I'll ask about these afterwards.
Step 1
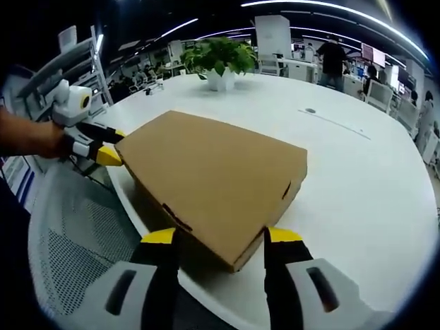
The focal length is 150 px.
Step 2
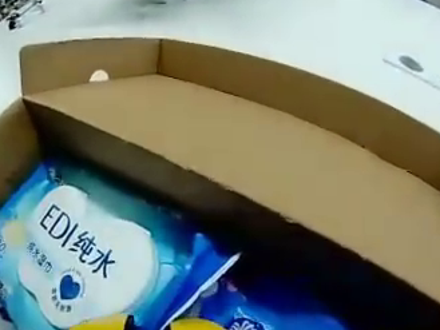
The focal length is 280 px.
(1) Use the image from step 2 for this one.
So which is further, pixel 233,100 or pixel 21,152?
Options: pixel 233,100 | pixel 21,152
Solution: pixel 233,100
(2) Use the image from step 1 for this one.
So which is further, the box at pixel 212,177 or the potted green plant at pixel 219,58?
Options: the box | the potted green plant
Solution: the potted green plant
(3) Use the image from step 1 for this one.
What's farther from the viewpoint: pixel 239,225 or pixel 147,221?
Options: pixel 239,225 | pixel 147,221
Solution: pixel 147,221
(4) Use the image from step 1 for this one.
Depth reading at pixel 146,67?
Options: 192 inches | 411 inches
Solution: 192 inches
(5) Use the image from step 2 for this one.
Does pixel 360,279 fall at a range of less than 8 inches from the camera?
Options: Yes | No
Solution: Yes
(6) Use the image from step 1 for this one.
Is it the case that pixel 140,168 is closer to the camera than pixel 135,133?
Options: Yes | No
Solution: Yes
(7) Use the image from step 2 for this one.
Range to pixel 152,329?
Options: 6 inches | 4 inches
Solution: 4 inches
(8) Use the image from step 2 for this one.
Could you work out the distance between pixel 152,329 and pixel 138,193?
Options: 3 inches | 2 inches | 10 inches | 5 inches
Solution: 3 inches
